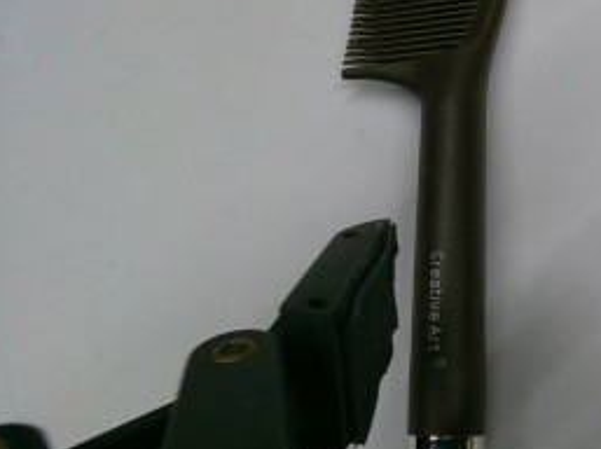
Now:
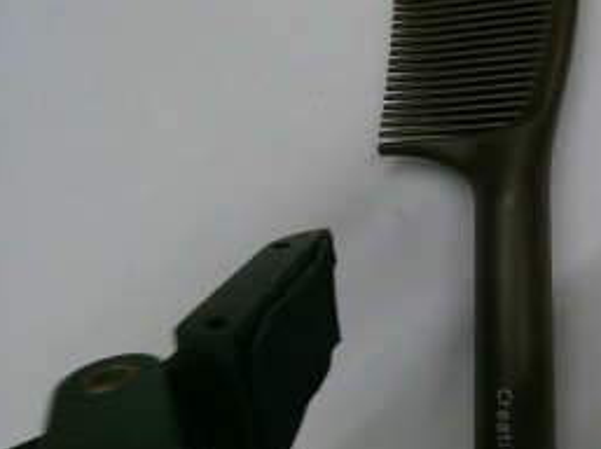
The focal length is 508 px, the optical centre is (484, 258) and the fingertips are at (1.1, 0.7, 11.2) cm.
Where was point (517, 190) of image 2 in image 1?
[458, 97]
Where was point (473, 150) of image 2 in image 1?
[422, 67]
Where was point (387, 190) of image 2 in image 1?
[349, 114]
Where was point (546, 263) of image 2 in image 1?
[481, 162]
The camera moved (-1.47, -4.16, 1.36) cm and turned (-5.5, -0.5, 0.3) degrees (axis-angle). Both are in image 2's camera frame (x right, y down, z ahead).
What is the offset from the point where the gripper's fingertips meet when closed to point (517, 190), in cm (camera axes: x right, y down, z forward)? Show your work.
Same point in image 1: (458, 97)
Lens distortion: small
Corrected for the turn = (458, 97) rotated by (5.5, 0.5, -0.3) degrees = (461, 42)
Disparity in y = 42 - 190 = -148 px
Pixels from centre = 42 - 258 = -216 px
Depth = (focal length * move down - pixels from centre * move ahead) / disparity = (508 * (-4.16) - (-216) * 1.36) / (-148) = (-2113.28 - (-293.76)) / (-148) = -1819.52 / (-148) = 12.3 cm
Right of the camera = (x - centre x) * depth / focal length = (517 - 484) * 12.3 / 508 = 0.8 cm
Down from the camera = (y - centre y) * depth / focal length = (190 - 258) * 12.3 / 508 = -1.6 cm
From the fingertips = (right, down, depth) - fingertips = (0.8, -1.6, 12.3) - (1.1, 0.7, 11.2) = (-0.3, -2.3, 1.1) cm
Would closing now pinch that exact spot? no
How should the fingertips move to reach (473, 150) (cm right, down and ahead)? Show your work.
Same point in image 1: (422, 67)
Lens distortion: small
Corrected for the turn = (422, 67) rotated by (5.5, 0.5, -0.3) degrees = (423, 10)
Disparity in y = 10 - 150 = -140 px
Pixels from centre = 10 - 258 = -248 px
Depth = (focal length * move down - pixels from centre * move ahead) / disparity = (508 * (-4.16) - (-248) * 1.36) / (-140) = (-2113.28 - (-337.28)) / (-140) = -1776 / (-140) = 12.7 cm
Right of the camera = (x - centre x) * depth / focal length = (473 - 484) * 12.7 / 508 = -0.3 cm
Down from the camera = (y - centre y) * depth / focal length = (150 - 258) * 12.7 / 508 = -2.7 cm
From the fingertips = (right, down, depth) - fingertips = (-0.3, -2.7, 12.7) - (1.1, 0.7, 11.2) = (-1.4, -3.4, 1.5) cm
Would closing now pinch that exact spot? no
